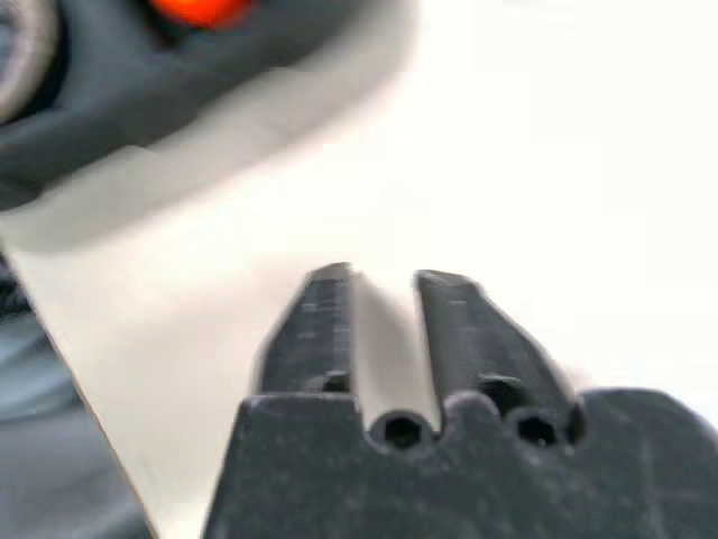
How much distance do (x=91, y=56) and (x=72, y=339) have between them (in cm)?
7.2

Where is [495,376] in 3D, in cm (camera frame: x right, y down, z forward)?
(2.1, 1.7, 6.6)

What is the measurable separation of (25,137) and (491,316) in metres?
0.114

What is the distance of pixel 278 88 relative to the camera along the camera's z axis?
0.125 m

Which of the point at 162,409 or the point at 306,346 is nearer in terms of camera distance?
the point at 306,346

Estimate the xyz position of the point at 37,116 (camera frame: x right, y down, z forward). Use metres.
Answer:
(-0.077, -0.036, 0.106)

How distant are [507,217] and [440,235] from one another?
1.8cm

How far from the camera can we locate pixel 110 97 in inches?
4.16

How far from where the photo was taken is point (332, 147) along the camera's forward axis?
12.3cm

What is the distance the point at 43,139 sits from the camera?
107 millimetres

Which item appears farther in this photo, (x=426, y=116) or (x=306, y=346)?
(x=426, y=116)

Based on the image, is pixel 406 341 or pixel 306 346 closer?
pixel 306 346

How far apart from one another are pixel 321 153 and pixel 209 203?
3.4 cm

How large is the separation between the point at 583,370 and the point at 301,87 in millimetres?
106

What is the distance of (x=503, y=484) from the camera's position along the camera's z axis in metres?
0.049

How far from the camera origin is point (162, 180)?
0.124 m

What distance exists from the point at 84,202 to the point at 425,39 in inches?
4.16

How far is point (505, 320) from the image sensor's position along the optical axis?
0.254 ft

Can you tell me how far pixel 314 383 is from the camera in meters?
0.065

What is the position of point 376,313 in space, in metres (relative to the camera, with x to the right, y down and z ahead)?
(0.006, 0.012, 0.115)

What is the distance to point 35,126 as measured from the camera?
4.12 inches
